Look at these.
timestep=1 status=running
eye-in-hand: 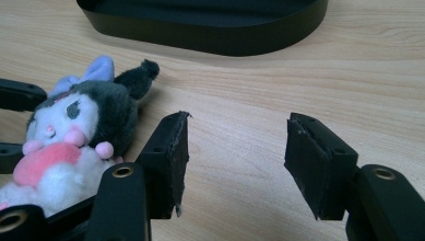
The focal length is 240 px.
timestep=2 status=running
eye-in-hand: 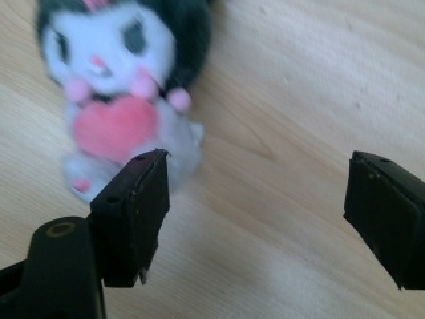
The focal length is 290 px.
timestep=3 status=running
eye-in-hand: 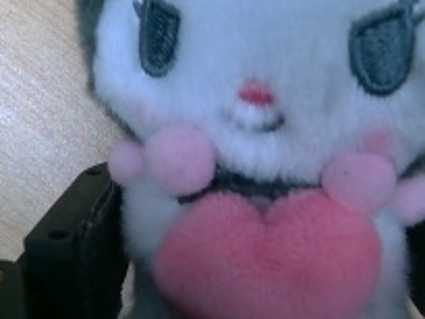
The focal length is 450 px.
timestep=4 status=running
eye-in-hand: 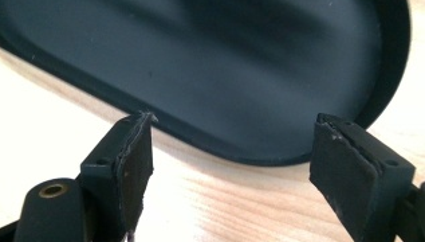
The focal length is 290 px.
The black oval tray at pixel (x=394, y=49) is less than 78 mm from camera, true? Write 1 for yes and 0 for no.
0

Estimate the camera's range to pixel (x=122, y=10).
Somewhere near 197 mm.

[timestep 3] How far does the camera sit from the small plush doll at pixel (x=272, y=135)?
Close to 55 mm.

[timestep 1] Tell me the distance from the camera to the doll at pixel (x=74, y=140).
About 110 mm from the camera.

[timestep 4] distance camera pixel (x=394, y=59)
Looks like 169 mm.

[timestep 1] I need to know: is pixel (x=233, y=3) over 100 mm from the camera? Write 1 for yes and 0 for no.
1

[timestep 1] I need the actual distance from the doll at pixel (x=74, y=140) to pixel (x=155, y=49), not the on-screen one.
That's roughly 154 mm.

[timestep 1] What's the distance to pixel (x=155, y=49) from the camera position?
Somewhere near 241 mm.

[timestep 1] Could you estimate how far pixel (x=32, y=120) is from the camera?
It's about 140 mm away.

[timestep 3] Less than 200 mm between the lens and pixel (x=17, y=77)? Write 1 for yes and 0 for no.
1

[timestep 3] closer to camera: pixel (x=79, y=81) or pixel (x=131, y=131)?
That's pixel (x=131, y=131).

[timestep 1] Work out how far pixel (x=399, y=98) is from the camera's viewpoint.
155 mm or so.

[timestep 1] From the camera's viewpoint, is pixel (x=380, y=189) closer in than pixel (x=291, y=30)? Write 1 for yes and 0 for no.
1

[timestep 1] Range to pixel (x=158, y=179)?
It's 71 mm away.

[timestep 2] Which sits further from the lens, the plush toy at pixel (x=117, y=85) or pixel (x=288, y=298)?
I'd go with pixel (x=288, y=298).

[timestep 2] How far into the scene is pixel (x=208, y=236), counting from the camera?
It's about 160 mm away.

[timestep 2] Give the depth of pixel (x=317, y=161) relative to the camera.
Around 154 mm.

